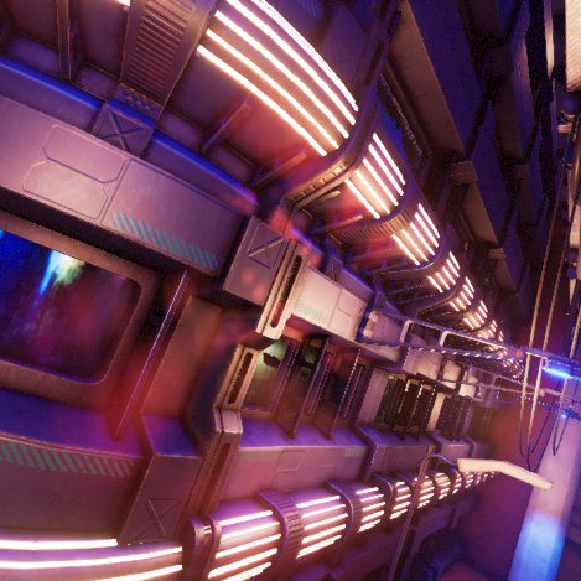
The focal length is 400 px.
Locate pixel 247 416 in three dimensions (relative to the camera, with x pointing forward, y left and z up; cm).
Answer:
(562, 61, -174)

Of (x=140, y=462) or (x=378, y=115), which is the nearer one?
(x=140, y=462)

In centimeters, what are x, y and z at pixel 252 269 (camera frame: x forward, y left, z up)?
(377, 37, 21)

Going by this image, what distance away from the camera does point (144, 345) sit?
12.7 ft

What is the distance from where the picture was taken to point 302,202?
4.54 m

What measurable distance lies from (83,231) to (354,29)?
3441mm

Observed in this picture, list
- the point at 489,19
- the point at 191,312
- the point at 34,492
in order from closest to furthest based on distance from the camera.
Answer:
the point at 34,492, the point at 191,312, the point at 489,19

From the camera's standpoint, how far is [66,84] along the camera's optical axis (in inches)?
136

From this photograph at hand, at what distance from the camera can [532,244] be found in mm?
18485

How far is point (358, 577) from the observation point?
9.03 metres

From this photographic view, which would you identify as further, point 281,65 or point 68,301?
point 68,301

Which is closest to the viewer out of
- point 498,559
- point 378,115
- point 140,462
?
point 140,462

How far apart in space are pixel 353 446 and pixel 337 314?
9.51ft

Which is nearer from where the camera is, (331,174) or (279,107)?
(279,107)

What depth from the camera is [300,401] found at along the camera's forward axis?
19.6 ft

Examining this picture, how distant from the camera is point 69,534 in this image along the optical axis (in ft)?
10.7

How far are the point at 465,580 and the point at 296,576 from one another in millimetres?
14277

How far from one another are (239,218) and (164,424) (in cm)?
212

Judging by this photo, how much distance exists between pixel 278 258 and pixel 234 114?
142cm

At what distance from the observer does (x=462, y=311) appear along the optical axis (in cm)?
932

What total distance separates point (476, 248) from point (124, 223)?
11.8m

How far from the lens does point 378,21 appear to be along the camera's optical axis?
14.1 ft

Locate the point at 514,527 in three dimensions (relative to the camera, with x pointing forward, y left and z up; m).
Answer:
(18.76, -10.15, -10.65)
